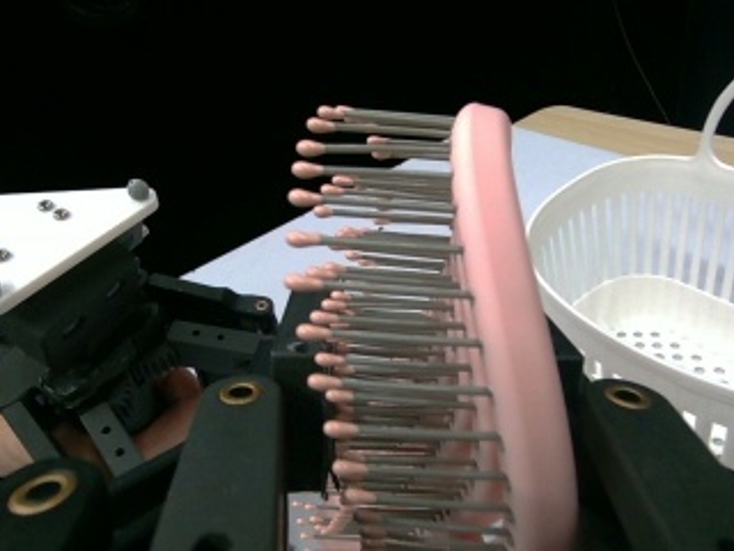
Operator: Does pixel (716, 76) lie beyond 60 cm of the camera?
[1] No
[2] Yes
Robot: 2
Operator: Give me the range from the camera to pixel (657, 230).
[1] 25.8 cm
[2] 46.8 cm
[3] 7.8 cm
[4] 14.2 cm
Robot: 1
Operator: Order pixel (677, 244) and pixel (730, 189) by distance to the camera: which is closest?
[1] pixel (730, 189)
[2] pixel (677, 244)
Robot: 1
